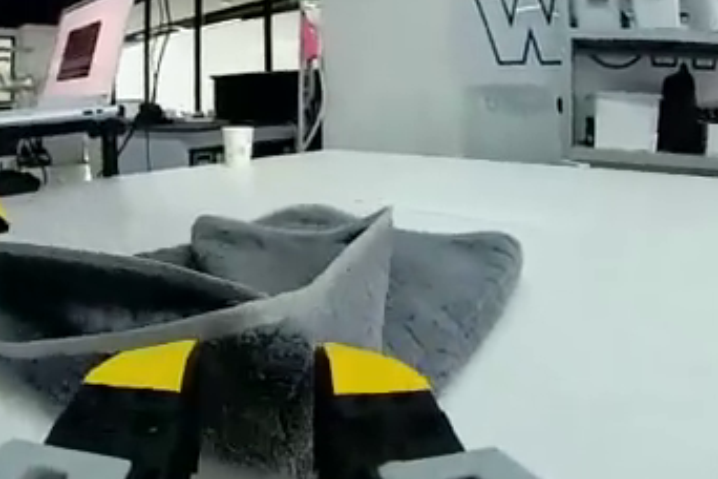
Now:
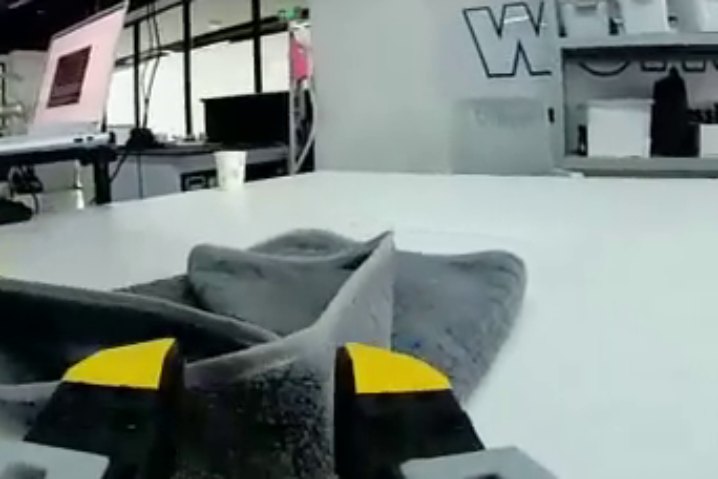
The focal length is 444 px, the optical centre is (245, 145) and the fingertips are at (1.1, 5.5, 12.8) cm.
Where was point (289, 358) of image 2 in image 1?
[280, 315]
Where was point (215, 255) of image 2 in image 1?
[218, 225]
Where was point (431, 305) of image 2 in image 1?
[428, 284]
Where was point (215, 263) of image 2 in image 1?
[217, 233]
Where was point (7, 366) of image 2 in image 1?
[12, 325]
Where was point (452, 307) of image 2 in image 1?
[449, 286]
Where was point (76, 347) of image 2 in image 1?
[82, 308]
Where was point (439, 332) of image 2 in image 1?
[435, 309]
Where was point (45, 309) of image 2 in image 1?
[52, 272]
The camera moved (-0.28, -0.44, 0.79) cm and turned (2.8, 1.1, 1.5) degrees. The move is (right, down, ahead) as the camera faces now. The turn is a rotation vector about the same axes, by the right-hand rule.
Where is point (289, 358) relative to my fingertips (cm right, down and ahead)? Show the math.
In image 1: (280, 315)
Lens distortion: too large to triangulate
Depth by eye ≈ 12.2 cm
Right of the camera ≈ 1.3 cm
Down from the camera ≈ 6.4 cm
Offset = (right, down, depth) − fingertips = (1.3, 6.4, 12.2) − (1.1, 5.5, 12.8) = (0.2, 0.9, -0.6) cm
Would closing now pinch that exact spot? yes
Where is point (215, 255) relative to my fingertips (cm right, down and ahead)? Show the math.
In image 1: (218, 225)
Lens distortion: small
Corrected for the turn = (218, 225) rotated by (-2.8, -1.1, -1.5) degrees = (212, 249)
Parallax in y = 249 − 255 = -6 px, too small to triangulate
Depth by eye ≈ 33.1 cm
Right of the camera ≈ -2.3 cm
Down from the camera ≈ 8.4 cm
Offset = (right, down, depth) − fingertips = (-2.3, 8.4, 33.1) − (1.1, 5.5, 12.8) = (-3.4, 2.9, 20.3) cm
Would closing now pinch that exact spot? no
